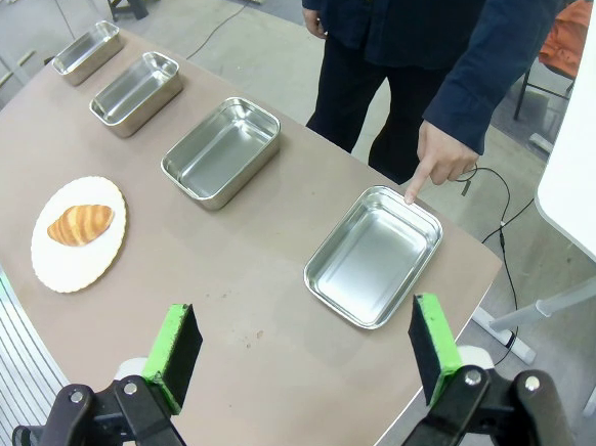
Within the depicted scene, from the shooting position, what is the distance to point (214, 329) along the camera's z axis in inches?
19.89

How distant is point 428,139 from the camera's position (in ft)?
1.569

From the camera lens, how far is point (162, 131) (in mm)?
665

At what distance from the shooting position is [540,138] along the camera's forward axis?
5.184 ft

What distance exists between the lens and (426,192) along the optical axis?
1.565 m

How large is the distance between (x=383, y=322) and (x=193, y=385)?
278 mm

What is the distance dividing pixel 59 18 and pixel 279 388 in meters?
2.961

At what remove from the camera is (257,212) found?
57.5 centimetres

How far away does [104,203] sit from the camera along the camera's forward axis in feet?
1.966

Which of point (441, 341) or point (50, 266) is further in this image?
point (50, 266)

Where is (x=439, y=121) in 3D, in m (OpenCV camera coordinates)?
(0.191, -0.138, 0.463)

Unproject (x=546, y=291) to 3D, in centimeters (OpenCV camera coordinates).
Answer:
(106.6, 28.7, 132.1)

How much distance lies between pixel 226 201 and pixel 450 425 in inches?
20.97

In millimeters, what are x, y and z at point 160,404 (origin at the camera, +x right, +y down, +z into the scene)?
(-37, 49, 86)

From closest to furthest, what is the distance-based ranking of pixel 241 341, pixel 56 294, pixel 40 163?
1. pixel 241 341
2. pixel 56 294
3. pixel 40 163

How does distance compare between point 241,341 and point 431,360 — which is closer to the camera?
point 431,360

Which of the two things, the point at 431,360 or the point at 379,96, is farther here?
the point at 379,96

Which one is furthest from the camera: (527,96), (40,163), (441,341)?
(527,96)

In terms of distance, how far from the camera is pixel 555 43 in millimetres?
1311

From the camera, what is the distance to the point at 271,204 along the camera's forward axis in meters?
0.580

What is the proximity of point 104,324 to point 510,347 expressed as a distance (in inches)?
55.35

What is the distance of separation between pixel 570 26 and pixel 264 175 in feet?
5.592

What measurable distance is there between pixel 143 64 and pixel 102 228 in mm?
374
